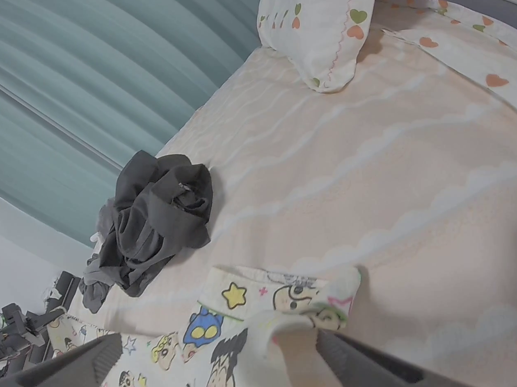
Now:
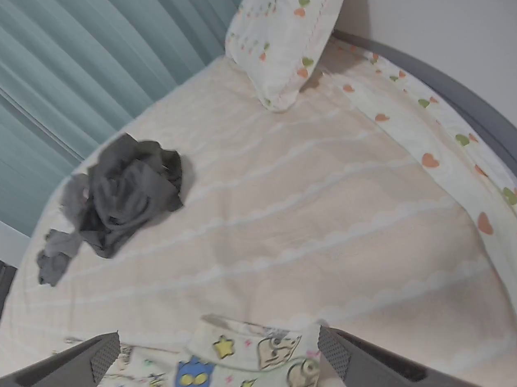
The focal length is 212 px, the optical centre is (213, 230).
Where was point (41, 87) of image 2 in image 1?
[85, 111]
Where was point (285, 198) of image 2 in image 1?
[358, 239]
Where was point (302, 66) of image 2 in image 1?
[352, 23]
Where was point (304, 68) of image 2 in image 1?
[356, 26]
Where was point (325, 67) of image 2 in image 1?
[383, 26]
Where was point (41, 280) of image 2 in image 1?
[84, 306]
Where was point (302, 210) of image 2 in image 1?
[389, 268]
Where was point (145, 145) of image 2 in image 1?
[167, 162]
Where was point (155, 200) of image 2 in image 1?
[168, 235]
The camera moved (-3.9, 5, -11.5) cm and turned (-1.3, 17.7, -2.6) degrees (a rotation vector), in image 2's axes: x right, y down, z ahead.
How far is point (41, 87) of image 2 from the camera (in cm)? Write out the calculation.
In image 1: (85, 111)
Lens distortion: too large to triangulate
Estimated depth ≈ 100.7 cm
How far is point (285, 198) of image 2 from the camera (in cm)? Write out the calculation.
In image 1: (358, 239)
Lens distortion: too large to triangulate
Estimated depth ≈ 27.7 cm
